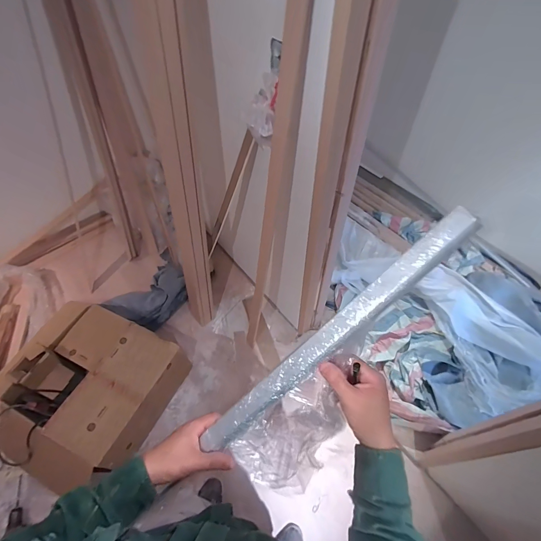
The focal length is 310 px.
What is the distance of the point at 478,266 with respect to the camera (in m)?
1.673

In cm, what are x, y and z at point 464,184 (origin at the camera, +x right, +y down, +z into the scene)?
(110.9, -48.9, 174.8)

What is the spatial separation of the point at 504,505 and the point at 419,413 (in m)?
0.364

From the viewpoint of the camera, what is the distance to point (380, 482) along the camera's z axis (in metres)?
0.362

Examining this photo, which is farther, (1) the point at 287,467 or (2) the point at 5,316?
(2) the point at 5,316

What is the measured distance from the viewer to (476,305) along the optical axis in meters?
1.424

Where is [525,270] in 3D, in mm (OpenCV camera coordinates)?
(1348, 1, 1602)

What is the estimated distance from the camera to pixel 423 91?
1641mm

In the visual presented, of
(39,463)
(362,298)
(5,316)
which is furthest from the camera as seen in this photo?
(5,316)

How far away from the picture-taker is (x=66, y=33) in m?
1.276

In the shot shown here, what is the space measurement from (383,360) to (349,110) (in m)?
1.079

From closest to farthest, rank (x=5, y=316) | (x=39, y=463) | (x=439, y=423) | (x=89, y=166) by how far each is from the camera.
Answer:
1. (x=39, y=463)
2. (x=439, y=423)
3. (x=5, y=316)
4. (x=89, y=166)

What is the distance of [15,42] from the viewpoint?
1.165 meters

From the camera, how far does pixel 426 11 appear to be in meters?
1.439

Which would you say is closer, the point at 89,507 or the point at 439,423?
the point at 89,507

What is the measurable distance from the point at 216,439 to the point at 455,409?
1.155 m

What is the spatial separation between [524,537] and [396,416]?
1.629 ft

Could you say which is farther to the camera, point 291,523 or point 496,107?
point 496,107

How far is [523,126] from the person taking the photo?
4.788ft

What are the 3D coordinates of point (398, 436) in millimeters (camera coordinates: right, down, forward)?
(527, 684, 1232)

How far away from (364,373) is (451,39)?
1752 mm

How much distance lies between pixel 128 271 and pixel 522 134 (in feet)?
7.099

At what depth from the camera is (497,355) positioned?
4.506 feet
